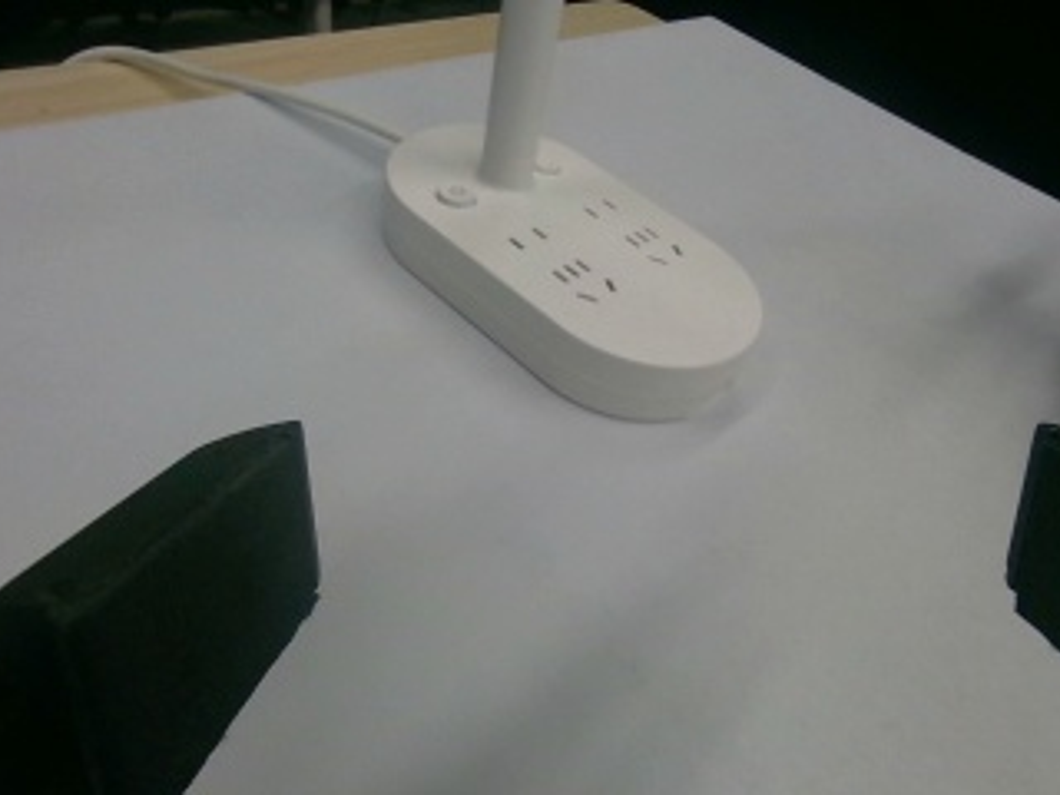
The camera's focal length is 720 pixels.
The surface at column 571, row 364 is 1.9 centimeters above the table.
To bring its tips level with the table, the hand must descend 11.2 centimeters.
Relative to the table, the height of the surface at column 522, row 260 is 3.0 centimeters.
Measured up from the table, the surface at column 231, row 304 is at 0.0 centimeters.
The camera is 19.5 centimeters above the table.
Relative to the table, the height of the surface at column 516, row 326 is 1.7 centimeters.
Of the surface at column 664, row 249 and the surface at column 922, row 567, the surface at column 664, row 249 is higher.
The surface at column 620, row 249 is 3.1 centimeters above the table.
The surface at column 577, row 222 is 3.1 centimeters above the table.
